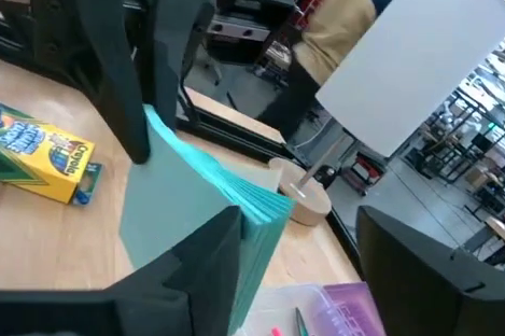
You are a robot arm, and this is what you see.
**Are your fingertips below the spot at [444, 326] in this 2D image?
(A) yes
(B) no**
(B) no

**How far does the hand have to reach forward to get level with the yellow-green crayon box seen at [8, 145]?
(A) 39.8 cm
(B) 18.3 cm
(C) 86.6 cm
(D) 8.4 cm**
(B) 18.3 cm

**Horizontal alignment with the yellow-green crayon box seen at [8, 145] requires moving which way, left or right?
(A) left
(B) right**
(A) left

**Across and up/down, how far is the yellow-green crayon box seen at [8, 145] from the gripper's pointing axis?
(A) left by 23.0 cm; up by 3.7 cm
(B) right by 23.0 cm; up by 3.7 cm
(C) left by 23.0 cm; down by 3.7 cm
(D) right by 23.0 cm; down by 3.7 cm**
(C) left by 23.0 cm; down by 3.7 cm

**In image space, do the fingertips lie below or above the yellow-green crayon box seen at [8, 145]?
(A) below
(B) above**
(A) below

